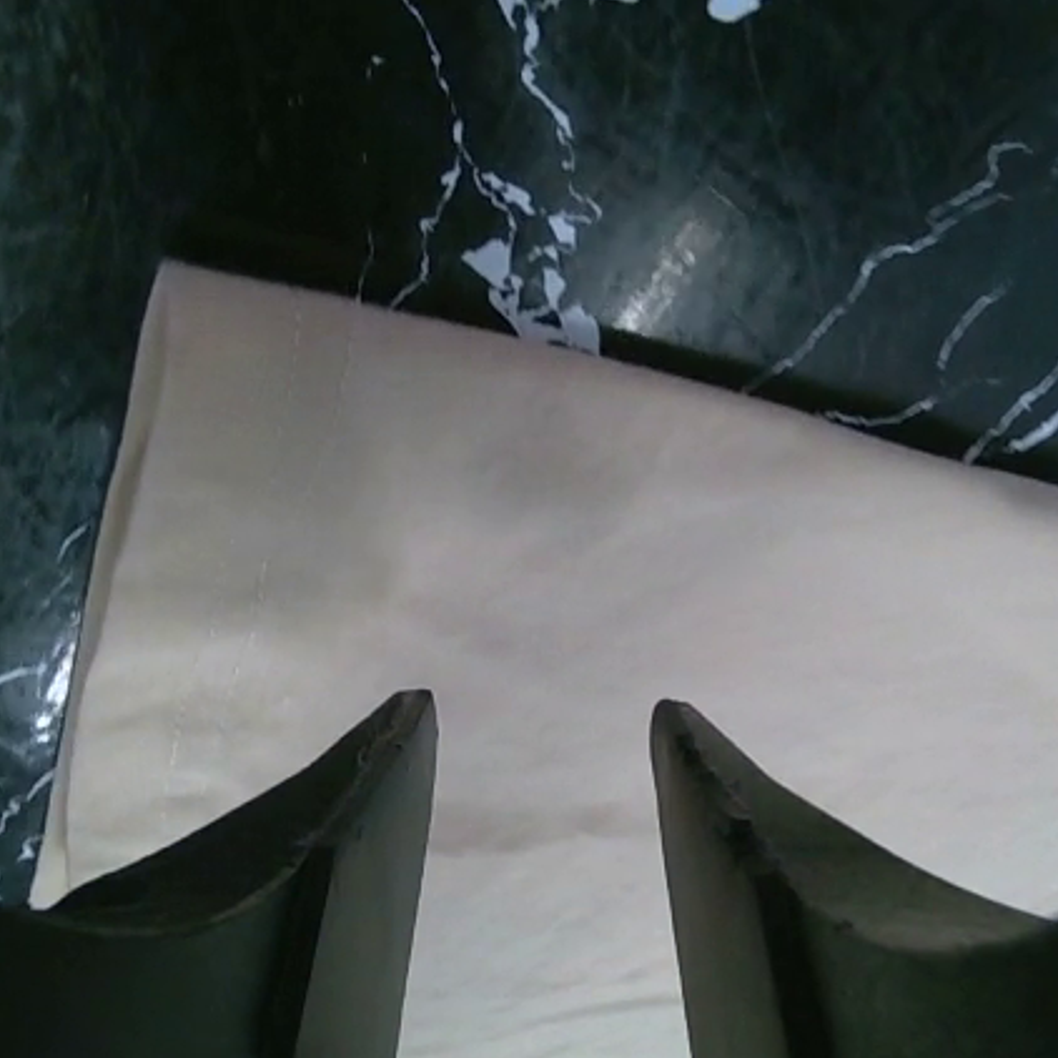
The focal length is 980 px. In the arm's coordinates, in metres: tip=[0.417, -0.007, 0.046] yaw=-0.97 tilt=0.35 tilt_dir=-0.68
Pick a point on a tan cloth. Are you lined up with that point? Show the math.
Tan cloth: pixel (1039, 688)
Spot straight below the gripper: (487, 581)
Offset right in the image ≈ 0.150 m
Offset up in the image ≈ -0.081 m
Image right, in the arm's axes = (cos(yaw), sin(yaw)) = (cos(-0.97), sin(-0.97)) = (0.565, -0.825)
Image up, in the arm's axes = (-sin(yaw), cos(yaw)) = (0.825, 0.565)
Move = offset right × image right + offset up × image up = 0.150 × (0.565, -0.825) + (-0.081) × (0.825, 0.565) = (0.018, -0.170) m
Target = tip + move = (0.417, -0.007) + (0.018, -0.170) = (0.435, -0.177) m
Length of the move = √(0.018² + (-0.170)²) = 0.171 m
Lined up (within 0.02 m)? 0.171 ≥ 0.02, so no
